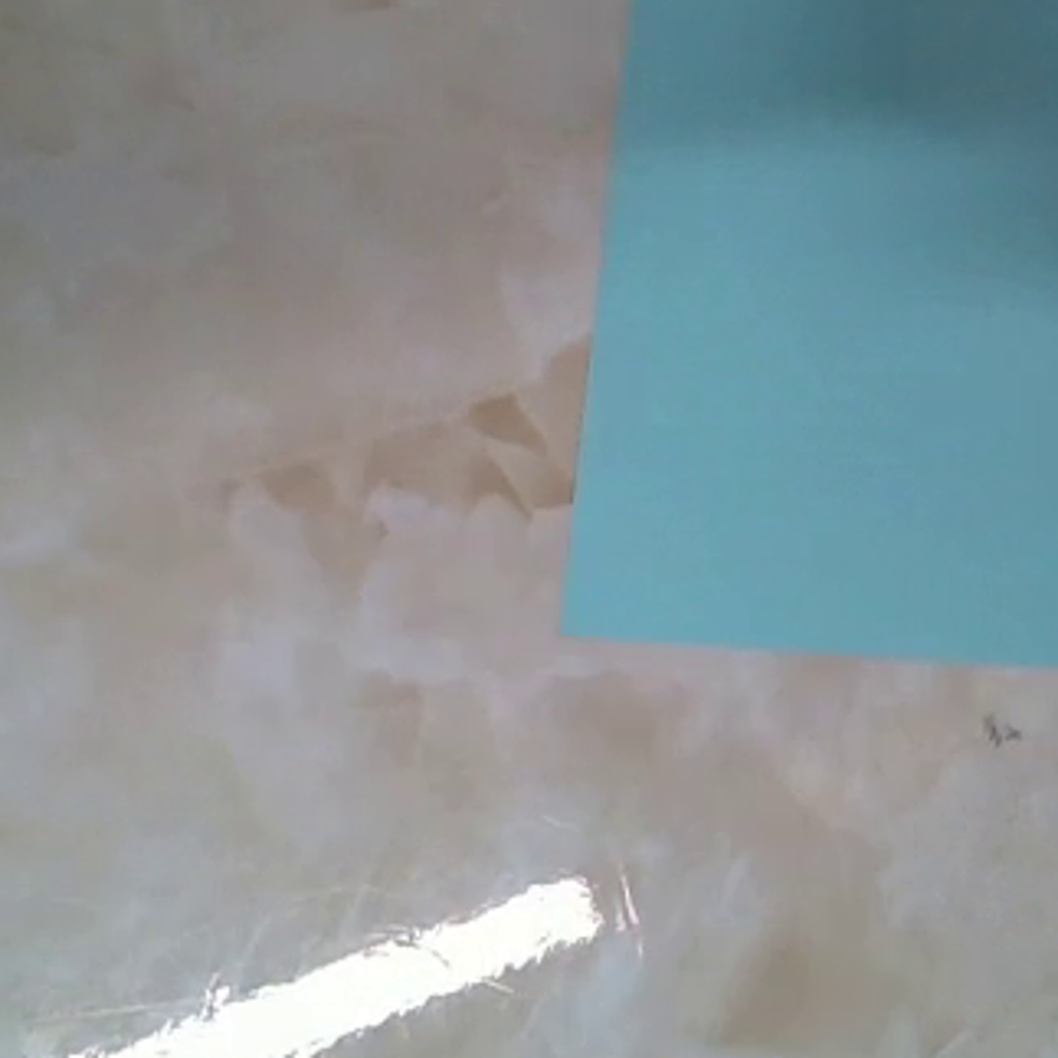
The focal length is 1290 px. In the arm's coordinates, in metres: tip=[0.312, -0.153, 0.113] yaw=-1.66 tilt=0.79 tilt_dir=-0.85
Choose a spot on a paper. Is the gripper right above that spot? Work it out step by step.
Paper: at (928, 54)
Spot straight below the gripper: (115, 682)
Gap right in the image: about 0.166 m
Gap up in the image: about 0.120 m
Image right, in the arm's axes = (cos(yaw), sin(yaw)) = (cos(-1.66), sin(-1.66)) = (-0.089, -0.996)
Image up, in the arm's axes = (-sin(yaw), cos(yaw)) = (0.996, -0.089)
Move = gap right * image right + gap up * image up = 0.166 * (-0.089, -0.996) + 0.120 * (0.996, -0.089) = (0.105, -0.176) m
Goal = tip + move = (0.312, -0.153) + (0.105, -0.176) = (0.417, -0.329) m
Length of the move = sqrt(0.105^2 + (-0.176)^2) = 0.205 m
Lined up (within 0.02 m)? 0.205 >= 0.02, so no
